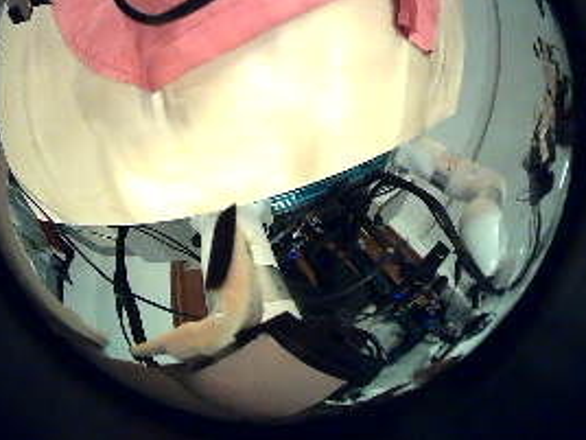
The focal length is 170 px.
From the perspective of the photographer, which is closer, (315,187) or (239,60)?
(239,60)

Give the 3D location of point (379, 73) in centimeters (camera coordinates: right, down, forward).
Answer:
(12.5, -16.8, 14.4)

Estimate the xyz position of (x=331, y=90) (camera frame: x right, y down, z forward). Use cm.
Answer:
(4.7, -12.9, 13.8)

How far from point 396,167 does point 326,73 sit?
1.247ft

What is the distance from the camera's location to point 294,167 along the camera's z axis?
203mm

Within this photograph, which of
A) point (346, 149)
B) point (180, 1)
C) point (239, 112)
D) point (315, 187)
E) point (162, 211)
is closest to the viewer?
point (180, 1)

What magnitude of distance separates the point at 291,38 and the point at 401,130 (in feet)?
0.918

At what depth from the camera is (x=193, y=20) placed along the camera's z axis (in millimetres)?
41

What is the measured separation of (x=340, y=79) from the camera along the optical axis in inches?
5.16

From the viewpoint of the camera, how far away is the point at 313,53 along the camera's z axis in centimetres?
9.8

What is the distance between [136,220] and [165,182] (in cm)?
8.9

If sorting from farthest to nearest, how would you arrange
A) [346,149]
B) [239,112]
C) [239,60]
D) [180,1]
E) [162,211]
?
[346,149] → [162,211] → [239,112] → [239,60] → [180,1]

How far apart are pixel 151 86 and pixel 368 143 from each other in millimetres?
284

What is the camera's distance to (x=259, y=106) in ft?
0.400

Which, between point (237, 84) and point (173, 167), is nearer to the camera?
point (237, 84)

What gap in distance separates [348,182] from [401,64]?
26.9 centimetres

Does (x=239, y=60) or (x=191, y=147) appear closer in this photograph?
(x=239, y=60)

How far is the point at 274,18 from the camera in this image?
55 mm

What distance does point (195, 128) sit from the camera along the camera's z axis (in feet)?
0.379

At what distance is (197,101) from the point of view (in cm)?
9.7

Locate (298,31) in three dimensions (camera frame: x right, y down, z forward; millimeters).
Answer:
(11, -150, 76)

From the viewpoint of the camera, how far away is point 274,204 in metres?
0.325

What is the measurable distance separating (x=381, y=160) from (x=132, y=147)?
18.68 inches
